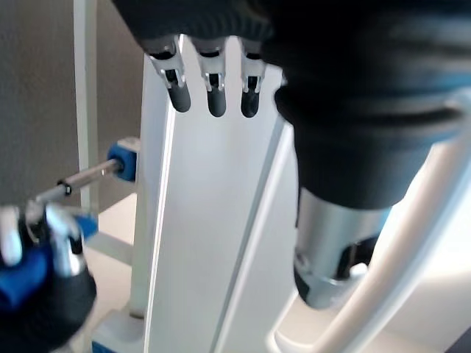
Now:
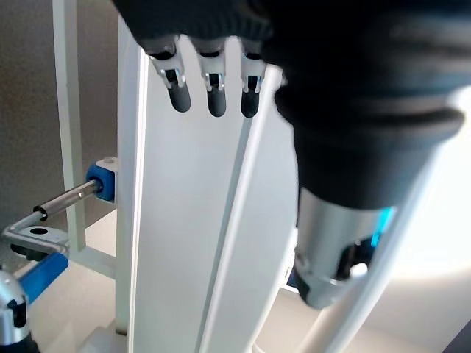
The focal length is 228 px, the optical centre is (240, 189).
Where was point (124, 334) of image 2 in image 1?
[140, 317]
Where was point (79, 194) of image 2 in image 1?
[102, 171]
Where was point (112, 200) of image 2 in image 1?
[133, 181]
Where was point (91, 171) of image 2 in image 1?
[113, 150]
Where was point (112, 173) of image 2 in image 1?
[134, 153]
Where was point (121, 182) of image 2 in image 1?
[144, 159]
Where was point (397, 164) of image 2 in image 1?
on the gripper
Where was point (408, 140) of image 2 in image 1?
on the gripper
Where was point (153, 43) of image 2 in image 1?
on the gripper
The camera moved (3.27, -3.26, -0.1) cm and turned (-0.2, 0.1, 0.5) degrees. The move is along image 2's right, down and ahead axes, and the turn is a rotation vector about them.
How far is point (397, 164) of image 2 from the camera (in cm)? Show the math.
Same point in image 1: it moves with the camera, so can't triangulate
Estimated depth ≈ 5.7 cm
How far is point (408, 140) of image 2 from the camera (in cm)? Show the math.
Same point in image 1: it moves with the camera, so can't triangulate
Estimated depth ≈ 5.3 cm
